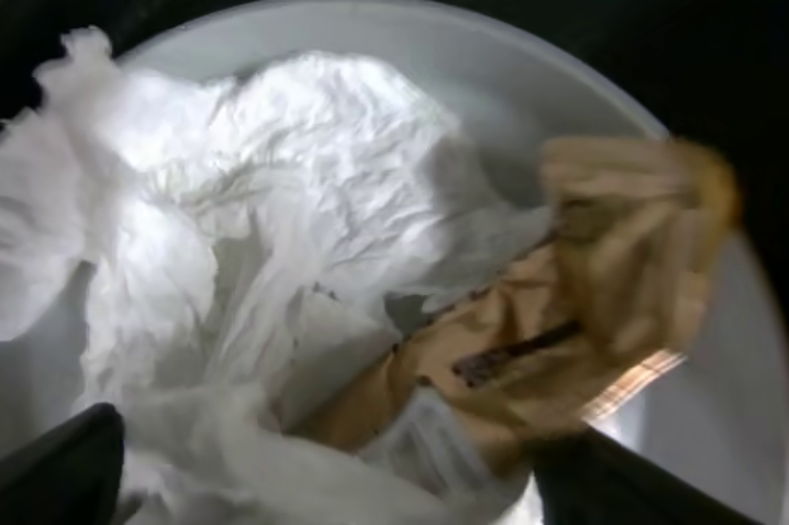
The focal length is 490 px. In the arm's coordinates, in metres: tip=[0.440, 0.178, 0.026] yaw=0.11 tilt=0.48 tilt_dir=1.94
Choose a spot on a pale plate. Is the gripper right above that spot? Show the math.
Pale plate: at (739, 419)
Going straight down, the gripper lands at: (324, 431)
Offset right in the image ≈ 0.083 m
Offset up in the image ≈ 0.002 m
Image right, in the arm's axes = (cos(yaw), sin(yaw)) = (cos(0.11), sin(0.11)) = (0.994, 0.110)
Image up, in the arm's axes = (-sin(yaw), cos(yaw)) = (-0.110, 0.994)
Move = offset right × image right + offset up × image up = 0.083 × (0.994, 0.110) + 0.002 × (-0.110, 0.994) = (0.082, 0.011) m
New position = tip + move = (0.440, 0.178) + (0.082, 0.011) = (0.522, 0.189) m
Length of the move = √(0.082² + 0.011²) = 0.083 m
Lined up (within 0.02 m)? 0.083 ≥ 0.02, so no
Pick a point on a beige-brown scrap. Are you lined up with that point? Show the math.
Beige-brown scrap: at (573, 329)
Going straight down, the gripper lands at: (324, 431)
Offset right in the image ≈ 0.046 m
Offset up in the image ≈ 0.021 m
Image right, in the arm's axes = (cos(yaw), sin(yaw)) = (cos(0.11), sin(0.11)) = (0.994, 0.110)
Image up, in the arm's axes = (-sin(yaw), cos(yaw)) = (-0.110, 0.994)
Move = offset right × image right + offset up × image up = 0.046 × (0.994, 0.110) + 0.021 × (-0.110, 0.994) = (0.043, 0.026) m
New position = tip + move = (0.440, 0.178) + (0.043, 0.026) = (0.483, 0.204) m
Length of the move = √(0.043² + 0.026²) = 0.050 m
Lined up (within 0.02 m)? 0.050 ≥ 0.02, so no
